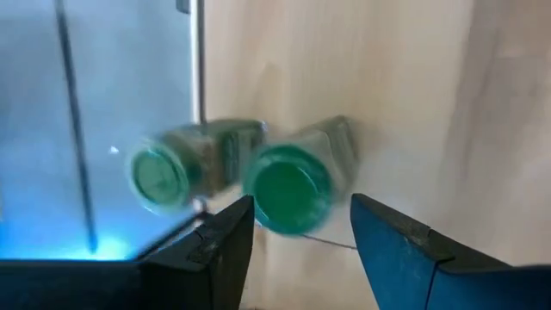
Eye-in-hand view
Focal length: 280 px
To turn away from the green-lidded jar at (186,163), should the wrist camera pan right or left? right
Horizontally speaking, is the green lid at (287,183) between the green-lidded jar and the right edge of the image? yes
